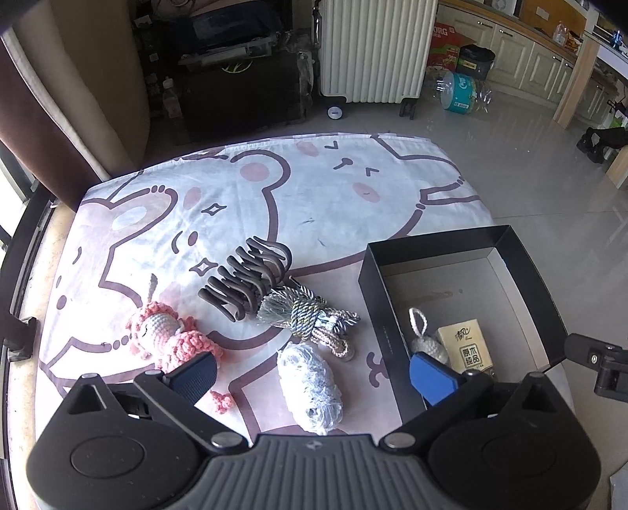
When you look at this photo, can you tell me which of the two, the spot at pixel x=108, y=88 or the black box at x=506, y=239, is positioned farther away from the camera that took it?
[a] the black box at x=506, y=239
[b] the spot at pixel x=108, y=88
b
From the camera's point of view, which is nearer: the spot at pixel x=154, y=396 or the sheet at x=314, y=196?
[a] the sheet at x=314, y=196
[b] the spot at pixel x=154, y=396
b
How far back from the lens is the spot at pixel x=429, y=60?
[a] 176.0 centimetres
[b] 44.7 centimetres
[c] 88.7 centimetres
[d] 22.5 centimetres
c
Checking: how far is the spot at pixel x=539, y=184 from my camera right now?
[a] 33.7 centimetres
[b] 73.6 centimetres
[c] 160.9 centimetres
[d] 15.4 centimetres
b
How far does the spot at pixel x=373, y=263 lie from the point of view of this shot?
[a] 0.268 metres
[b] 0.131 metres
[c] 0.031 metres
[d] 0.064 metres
a
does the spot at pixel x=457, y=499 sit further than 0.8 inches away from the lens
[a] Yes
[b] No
a
